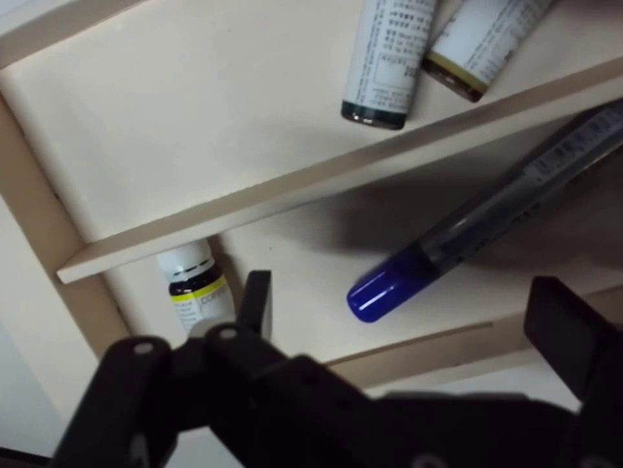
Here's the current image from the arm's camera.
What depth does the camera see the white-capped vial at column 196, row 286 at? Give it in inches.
7.7 in
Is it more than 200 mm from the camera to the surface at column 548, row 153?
no
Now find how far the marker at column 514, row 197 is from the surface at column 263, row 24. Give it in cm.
11.0 cm
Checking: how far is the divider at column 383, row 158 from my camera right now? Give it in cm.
16.5 cm
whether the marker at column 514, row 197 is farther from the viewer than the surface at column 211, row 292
no
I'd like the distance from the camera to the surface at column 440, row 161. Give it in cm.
18.4 cm
